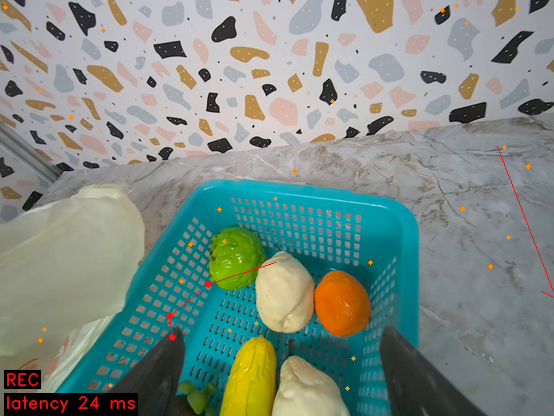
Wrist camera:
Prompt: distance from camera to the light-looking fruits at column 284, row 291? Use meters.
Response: 0.235 m.

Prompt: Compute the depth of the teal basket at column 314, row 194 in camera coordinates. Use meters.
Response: 0.251 m.

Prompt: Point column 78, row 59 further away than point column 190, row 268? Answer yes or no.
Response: Yes.

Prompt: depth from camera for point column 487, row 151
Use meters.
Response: 0.353 m.

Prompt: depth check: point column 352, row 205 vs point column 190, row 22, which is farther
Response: Point column 190, row 22.

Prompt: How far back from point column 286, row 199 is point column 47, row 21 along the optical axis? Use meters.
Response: 0.135 m.

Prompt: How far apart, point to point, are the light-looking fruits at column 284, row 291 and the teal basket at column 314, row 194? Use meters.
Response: 0.100 m.

